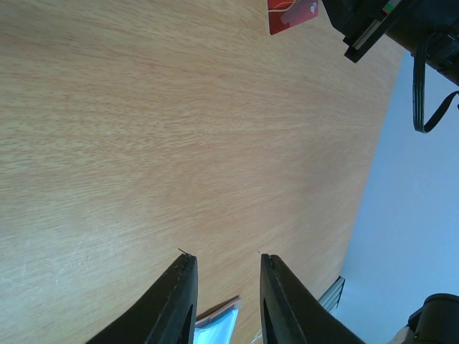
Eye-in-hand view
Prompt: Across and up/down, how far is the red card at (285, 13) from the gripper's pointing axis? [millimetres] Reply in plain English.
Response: Aligning the claw with the red card at (285, 13) in the end effector's frame takes 45 millimetres to the right and 88 millimetres up.

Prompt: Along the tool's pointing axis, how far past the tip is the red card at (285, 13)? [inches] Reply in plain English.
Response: Measured along the approach axis, the fingertips are short of the red card at (285, 13) by 7.8 inches.

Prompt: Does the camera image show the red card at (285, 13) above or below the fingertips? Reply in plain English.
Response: The red card at (285, 13) appears above the fingertips in the camera image.

